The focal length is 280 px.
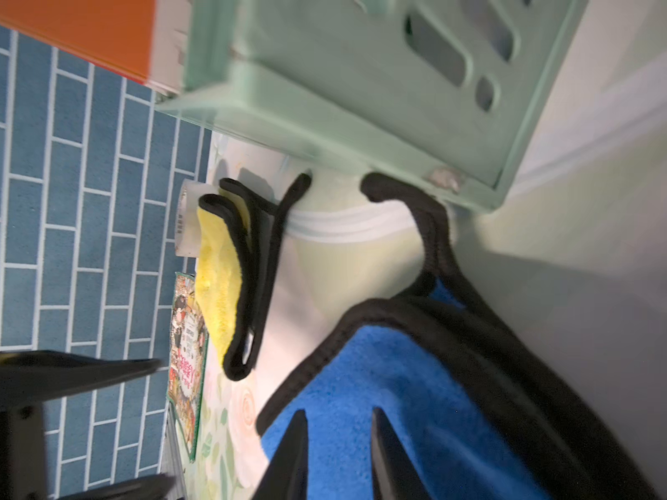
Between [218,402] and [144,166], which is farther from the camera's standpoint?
[144,166]

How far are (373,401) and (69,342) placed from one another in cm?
59.3

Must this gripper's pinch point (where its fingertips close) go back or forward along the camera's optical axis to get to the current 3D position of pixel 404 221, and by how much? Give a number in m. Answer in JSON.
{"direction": "forward", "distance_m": 0.033}

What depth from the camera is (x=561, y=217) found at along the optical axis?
0.082 meters

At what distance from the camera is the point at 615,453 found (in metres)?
0.065

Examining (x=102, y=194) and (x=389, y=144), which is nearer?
(x=389, y=144)

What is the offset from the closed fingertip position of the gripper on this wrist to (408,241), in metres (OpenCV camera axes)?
(0.033, -0.057, 0.030)

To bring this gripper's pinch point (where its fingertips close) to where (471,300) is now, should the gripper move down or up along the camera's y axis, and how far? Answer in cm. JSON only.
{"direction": "up", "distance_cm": 3.8}

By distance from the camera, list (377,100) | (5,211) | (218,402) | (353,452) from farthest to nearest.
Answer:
(5,211) > (218,402) > (353,452) > (377,100)

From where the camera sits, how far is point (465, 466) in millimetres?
77

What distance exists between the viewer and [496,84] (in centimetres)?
7.5

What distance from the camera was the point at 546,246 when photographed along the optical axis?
0.275 ft

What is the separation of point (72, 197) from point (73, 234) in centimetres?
5.4

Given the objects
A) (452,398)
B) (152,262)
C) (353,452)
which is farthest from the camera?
(152,262)

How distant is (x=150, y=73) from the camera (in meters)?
0.115

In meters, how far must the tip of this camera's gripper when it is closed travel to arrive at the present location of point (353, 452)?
0.027

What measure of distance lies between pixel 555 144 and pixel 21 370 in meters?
0.212

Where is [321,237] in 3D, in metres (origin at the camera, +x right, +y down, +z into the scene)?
(-0.008, -0.007, 0.180)

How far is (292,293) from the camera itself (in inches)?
8.02

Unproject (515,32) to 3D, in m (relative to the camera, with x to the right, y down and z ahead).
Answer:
(0.046, -0.051, 0.072)

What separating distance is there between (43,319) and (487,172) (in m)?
0.633

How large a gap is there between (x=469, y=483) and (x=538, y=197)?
0.080m

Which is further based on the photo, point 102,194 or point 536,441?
point 102,194

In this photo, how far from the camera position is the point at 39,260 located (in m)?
0.424

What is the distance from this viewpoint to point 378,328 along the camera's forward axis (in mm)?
104

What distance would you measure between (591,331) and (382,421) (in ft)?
0.200

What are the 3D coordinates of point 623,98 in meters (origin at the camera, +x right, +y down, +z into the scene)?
(0.075, -0.036, 0.074)
